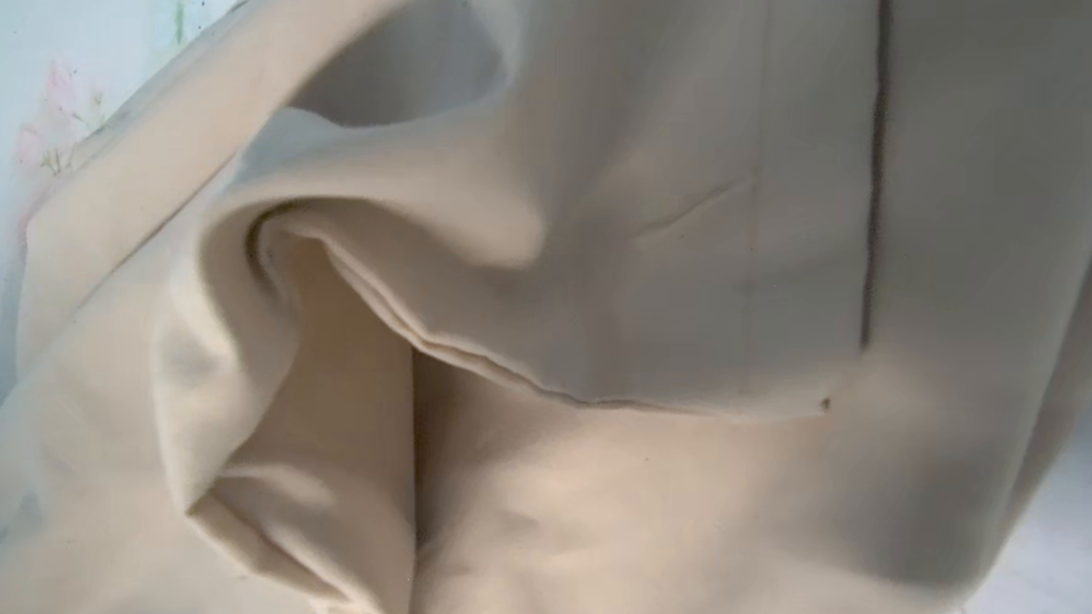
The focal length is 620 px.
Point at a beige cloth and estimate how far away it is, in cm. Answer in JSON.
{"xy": [711, 515], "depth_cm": 14.3}
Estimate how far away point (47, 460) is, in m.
0.205
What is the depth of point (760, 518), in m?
0.138
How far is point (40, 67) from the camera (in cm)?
29.3
